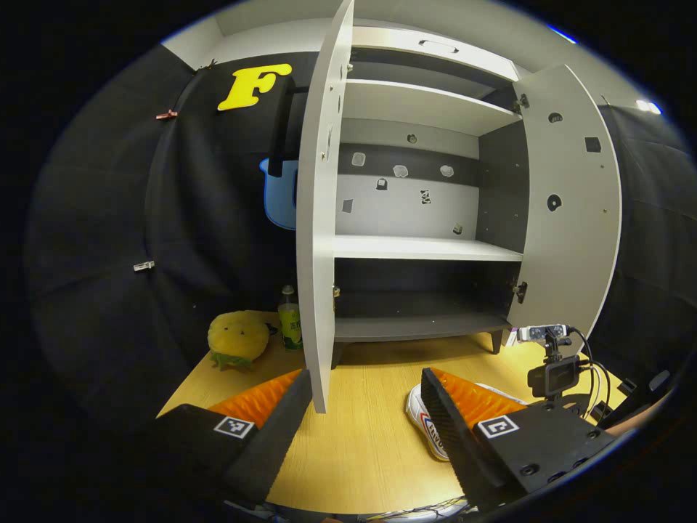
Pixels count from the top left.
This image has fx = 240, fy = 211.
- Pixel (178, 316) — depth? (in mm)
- Pixel (178, 316) sits about 778 mm away.
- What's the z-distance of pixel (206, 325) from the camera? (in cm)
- 84 cm from the camera.
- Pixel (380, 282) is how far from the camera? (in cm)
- Approximately 74 cm.
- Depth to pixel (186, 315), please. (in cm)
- About 81 cm.
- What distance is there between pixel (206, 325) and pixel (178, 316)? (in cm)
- Straight line: 14 cm.
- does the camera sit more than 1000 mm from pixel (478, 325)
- no
